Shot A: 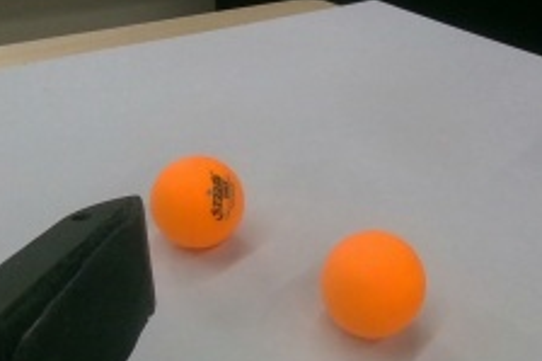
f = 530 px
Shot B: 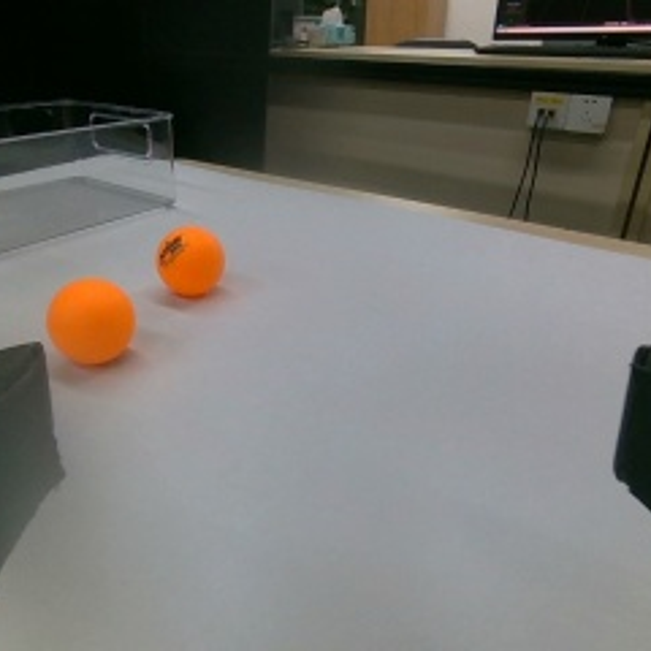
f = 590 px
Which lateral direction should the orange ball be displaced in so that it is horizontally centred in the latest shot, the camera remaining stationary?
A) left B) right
B
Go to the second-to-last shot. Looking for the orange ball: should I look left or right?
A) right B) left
A
